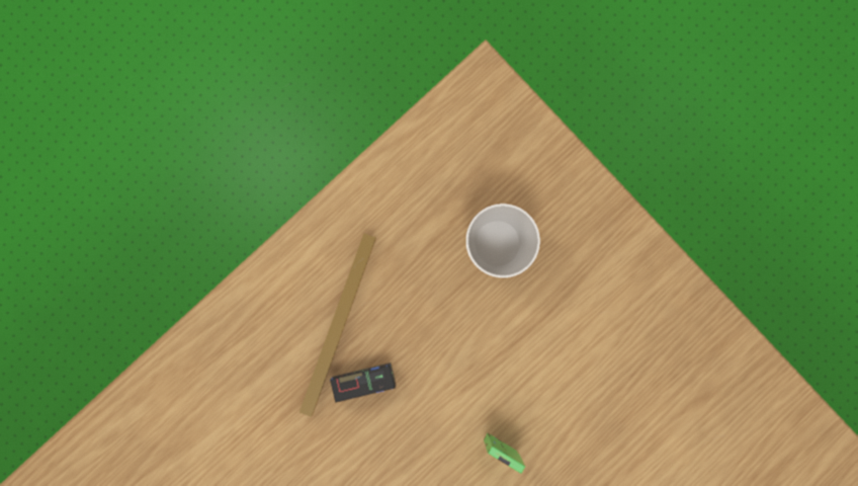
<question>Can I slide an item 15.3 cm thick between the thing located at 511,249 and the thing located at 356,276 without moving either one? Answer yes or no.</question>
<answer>no</answer>
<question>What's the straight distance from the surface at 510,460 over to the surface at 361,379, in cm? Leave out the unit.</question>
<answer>15.8</answer>
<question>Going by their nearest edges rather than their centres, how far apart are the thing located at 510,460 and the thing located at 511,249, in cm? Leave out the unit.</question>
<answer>15.3</answer>
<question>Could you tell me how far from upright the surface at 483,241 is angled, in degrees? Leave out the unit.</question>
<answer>90</answer>
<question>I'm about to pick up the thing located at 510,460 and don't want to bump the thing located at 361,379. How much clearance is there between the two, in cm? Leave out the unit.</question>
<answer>10.1</answer>
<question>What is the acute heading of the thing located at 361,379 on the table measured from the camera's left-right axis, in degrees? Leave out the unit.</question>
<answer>14</answer>
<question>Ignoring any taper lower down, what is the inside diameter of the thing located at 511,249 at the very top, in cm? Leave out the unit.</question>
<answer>6.4</answer>
